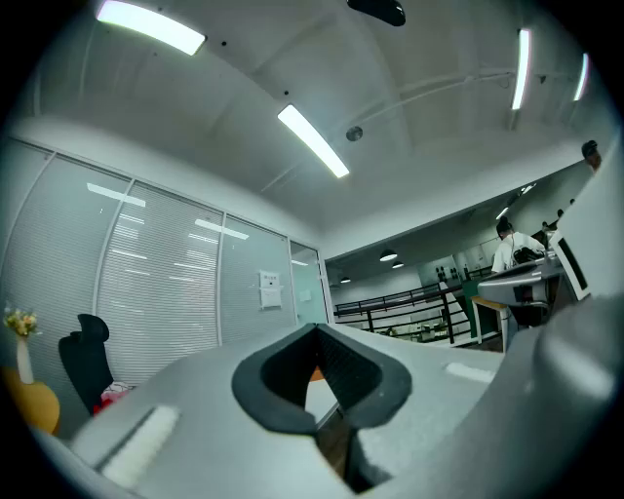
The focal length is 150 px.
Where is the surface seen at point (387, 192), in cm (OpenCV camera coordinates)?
(147.3, -116.8, 262.4)

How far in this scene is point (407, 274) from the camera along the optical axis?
559.6cm

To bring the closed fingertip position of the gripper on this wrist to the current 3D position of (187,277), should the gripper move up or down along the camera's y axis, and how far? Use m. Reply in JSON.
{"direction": "down", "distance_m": 0.183}

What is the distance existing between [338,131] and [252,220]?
6.419 ft

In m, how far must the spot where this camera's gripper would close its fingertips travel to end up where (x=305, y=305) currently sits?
2.406

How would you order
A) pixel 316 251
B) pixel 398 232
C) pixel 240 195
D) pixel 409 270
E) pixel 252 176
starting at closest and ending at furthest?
pixel 240 195 < pixel 252 176 < pixel 398 232 < pixel 316 251 < pixel 409 270

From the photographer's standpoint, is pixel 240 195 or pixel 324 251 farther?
pixel 324 251

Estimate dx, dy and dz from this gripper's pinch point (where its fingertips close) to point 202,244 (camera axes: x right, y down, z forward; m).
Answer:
(-1.138, -0.128, 1.192)

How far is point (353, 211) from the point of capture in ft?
9.903

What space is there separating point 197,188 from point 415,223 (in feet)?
10.554

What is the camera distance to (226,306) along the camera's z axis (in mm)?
1318

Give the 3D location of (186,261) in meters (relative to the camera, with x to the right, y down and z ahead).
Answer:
(-1.178, 0.096, 1.130)

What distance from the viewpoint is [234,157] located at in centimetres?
188.7

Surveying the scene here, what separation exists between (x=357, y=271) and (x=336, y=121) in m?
5.283

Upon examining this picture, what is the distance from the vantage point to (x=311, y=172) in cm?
263.4

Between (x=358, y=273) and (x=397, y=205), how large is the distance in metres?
3.958

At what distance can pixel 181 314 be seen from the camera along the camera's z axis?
953mm

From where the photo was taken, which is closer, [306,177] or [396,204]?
[396,204]

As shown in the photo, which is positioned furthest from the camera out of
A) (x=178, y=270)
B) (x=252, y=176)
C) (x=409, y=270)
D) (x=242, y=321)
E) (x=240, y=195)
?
(x=409, y=270)

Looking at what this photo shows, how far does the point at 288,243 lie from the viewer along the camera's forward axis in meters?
2.390

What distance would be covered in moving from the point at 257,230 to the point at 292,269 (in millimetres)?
835

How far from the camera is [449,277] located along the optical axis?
4898 mm

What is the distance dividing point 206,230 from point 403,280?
21.984ft

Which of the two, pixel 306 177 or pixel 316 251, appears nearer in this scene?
pixel 306 177

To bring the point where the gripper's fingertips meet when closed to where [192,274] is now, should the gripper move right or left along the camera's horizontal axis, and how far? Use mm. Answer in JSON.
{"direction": "left", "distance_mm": 1127}

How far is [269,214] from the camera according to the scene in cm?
225.4

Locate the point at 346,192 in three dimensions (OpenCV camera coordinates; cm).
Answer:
(76.5, -134.5, 318.0)
